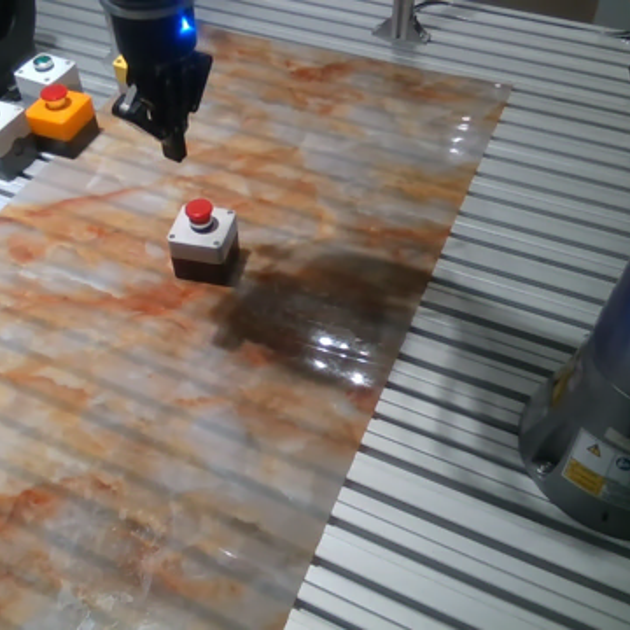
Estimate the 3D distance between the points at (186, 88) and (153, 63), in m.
0.064
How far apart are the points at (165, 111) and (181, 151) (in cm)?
6.8
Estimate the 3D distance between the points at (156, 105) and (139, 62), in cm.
6.6
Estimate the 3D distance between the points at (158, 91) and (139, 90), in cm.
2.2
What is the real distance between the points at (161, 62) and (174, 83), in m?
0.039
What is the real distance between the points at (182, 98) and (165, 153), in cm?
6.4
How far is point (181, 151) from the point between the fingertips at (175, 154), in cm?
0.7
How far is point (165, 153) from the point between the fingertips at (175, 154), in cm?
1.8
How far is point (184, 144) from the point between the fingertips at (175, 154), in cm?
1.9
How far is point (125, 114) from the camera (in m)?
0.741
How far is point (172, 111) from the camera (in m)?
0.776
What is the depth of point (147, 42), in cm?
70.5
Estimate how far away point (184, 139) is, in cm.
82.3
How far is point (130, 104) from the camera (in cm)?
74.0
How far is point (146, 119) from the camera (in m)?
0.756
